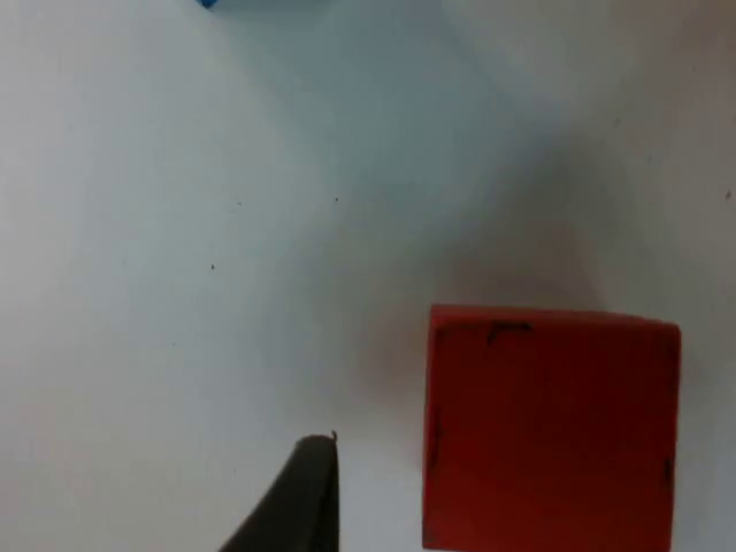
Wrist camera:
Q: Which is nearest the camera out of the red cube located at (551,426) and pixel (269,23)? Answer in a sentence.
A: That would be the red cube located at (551,426).
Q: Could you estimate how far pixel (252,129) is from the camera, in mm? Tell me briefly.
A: 195 mm or so.
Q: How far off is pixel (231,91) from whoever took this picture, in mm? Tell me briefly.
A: Roughly 195 mm from the viewpoint.
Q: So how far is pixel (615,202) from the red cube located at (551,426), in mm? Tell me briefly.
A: 80 mm
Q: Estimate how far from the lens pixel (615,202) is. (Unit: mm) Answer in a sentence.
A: Its depth is about 189 mm.
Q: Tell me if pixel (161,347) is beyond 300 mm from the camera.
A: Nope.
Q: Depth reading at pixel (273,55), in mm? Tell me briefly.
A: Estimated at 195 mm.
